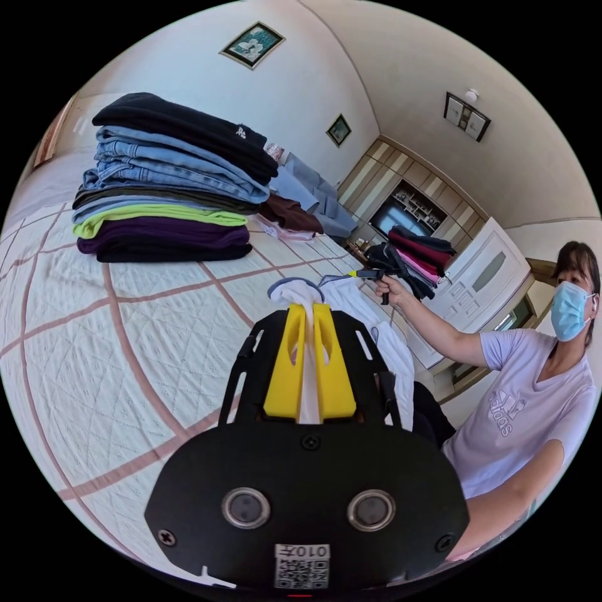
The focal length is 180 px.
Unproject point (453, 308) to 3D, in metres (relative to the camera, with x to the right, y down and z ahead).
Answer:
(2.076, 0.029, 1.902)

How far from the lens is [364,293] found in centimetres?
76.2

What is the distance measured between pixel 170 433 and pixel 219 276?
0.973 ft

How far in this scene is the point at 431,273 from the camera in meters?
0.715

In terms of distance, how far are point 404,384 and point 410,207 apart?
4.611 metres

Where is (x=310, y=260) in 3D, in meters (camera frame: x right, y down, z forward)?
(0.027, -0.185, 0.687)

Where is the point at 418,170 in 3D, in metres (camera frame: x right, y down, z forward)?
(2.566, -3.049, 2.683)

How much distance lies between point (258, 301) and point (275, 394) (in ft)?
0.984

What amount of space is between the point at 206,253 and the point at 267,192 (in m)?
0.187

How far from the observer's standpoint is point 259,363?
0.258 feet

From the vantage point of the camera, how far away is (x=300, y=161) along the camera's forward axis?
6.941ft

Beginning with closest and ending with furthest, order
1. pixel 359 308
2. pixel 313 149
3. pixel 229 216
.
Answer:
pixel 229 216 → pixel 359 308 → pixel 313 149

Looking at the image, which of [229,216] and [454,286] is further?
[454,286]

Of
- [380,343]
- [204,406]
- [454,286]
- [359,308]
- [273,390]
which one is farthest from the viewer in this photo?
[454,286]

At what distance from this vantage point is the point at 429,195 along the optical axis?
279.1 cm

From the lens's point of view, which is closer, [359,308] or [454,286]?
[359,308]

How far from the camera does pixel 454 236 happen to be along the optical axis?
278.9 cm

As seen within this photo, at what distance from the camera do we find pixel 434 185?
8.618ft

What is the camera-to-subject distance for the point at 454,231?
2756mm

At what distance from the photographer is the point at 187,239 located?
0.299m

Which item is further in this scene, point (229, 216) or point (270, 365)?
point (229, 216)

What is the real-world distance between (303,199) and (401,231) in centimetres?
158.3

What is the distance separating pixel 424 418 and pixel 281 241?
815 mm
